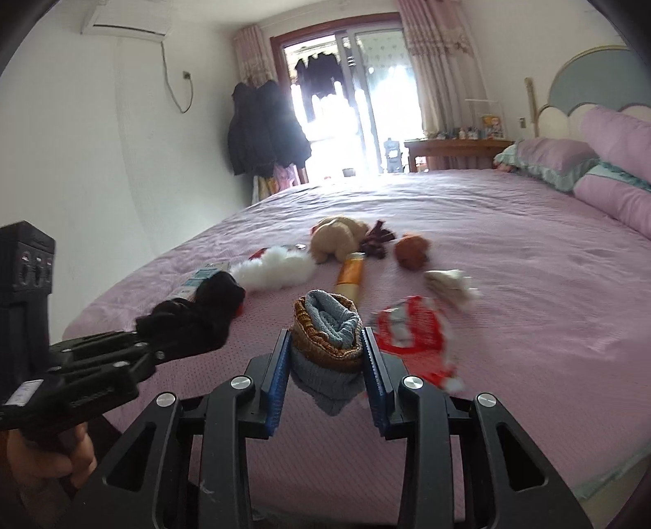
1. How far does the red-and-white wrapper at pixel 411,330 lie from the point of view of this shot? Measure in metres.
0.204
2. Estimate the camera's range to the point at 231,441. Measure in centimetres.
5.2
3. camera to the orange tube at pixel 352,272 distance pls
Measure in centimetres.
30.8
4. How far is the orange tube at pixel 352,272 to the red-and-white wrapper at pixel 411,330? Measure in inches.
4.8
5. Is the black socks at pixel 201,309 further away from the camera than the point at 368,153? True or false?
false
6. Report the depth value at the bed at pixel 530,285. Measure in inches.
9.7
